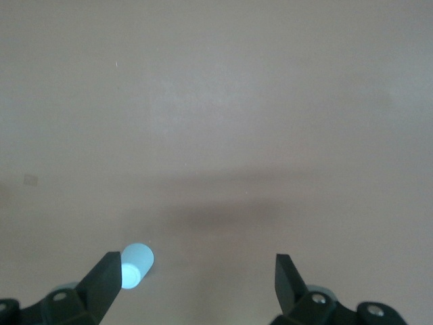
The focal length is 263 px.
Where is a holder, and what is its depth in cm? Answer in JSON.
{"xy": [136, 265], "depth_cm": 53.8}
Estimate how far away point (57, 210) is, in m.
0.60
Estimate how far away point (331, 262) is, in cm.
63.6
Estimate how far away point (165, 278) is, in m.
0.63
